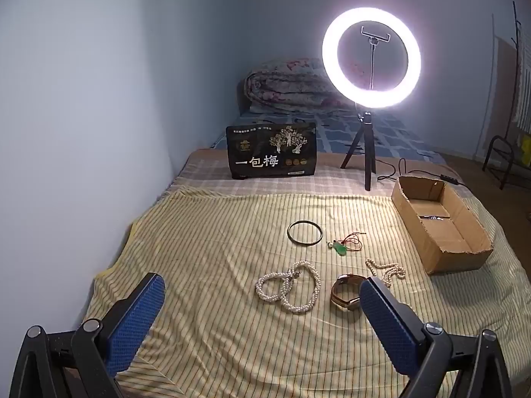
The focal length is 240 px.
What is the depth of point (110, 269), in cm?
37.6
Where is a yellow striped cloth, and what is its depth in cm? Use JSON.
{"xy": [221, 259], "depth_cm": 40.9}
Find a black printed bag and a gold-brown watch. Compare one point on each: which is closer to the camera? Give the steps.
Black printed bag: pixel (272, 152), depth ≈ 60.8 cm
Gold-brown watch: pixel (347, 293), depth ≈ 33.9 cm
Compare the depths: 33.9 < 60.8
Answer: gold-brown watch
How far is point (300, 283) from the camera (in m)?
0.365
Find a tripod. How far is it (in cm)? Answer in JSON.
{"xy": [369, 153], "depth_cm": 56.5}
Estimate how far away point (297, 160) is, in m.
0.619
